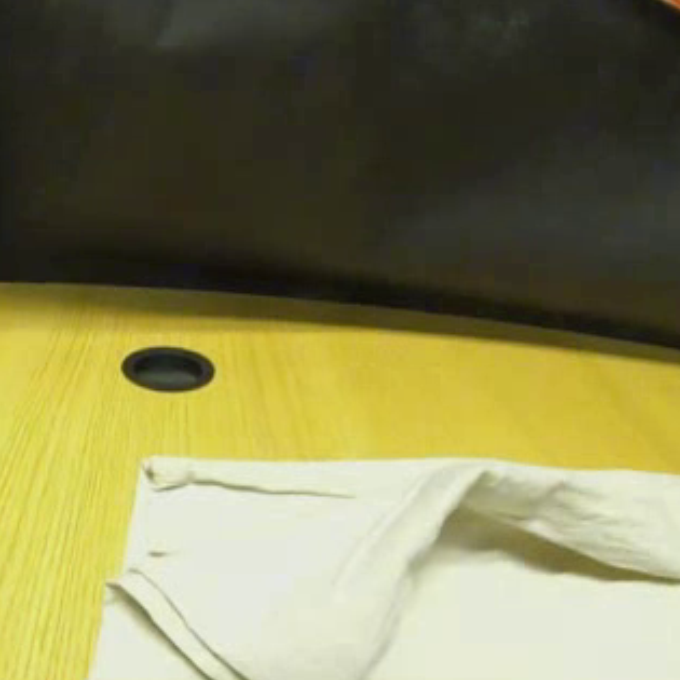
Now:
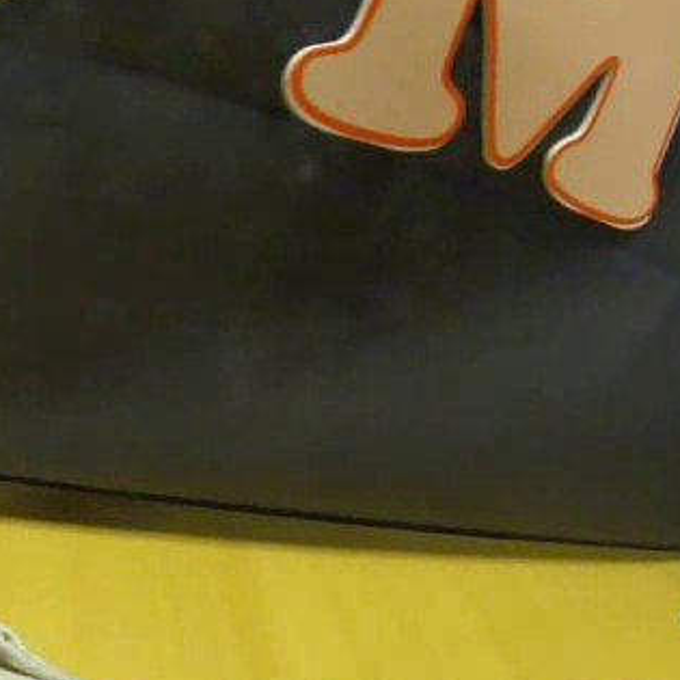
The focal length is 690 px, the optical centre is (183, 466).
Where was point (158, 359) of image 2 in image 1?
[537, 175]
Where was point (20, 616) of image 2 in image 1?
[458, 399]
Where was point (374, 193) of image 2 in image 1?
[679, 52]
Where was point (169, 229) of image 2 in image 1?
[553, 64]
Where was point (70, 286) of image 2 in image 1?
[482, 104]
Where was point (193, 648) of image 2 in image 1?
[600, 424]
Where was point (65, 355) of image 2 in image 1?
[470, 166]
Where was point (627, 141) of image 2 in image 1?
out of view
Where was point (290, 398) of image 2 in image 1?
[625, 217]
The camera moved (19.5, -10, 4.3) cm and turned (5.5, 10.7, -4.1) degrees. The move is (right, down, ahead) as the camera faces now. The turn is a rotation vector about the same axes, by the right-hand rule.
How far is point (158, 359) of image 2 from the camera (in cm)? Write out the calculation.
Match in image 1: (537, 175)
Lens distortion: too large to triangulate
Depth by eye ≈ 41.0 cm
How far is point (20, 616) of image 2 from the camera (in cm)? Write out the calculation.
Match in image 1: (458, 399)
Lens distortion: too large to triangulate
Depth by eye ≈ 39.8 cm
